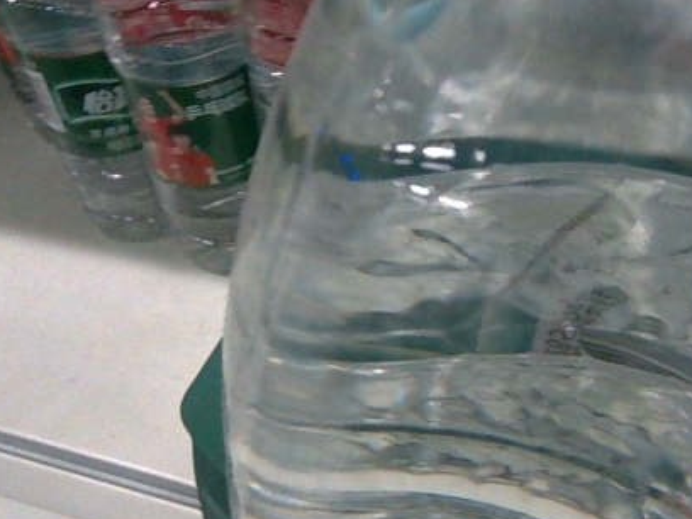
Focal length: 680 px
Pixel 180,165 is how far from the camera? 32.6 cm.
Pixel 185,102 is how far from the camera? 30.2 cm.
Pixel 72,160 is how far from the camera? 36.7 cm.
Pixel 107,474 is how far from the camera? 30.6 cm.
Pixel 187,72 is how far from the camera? 29.3 cm.
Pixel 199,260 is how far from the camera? 37.8 cm.
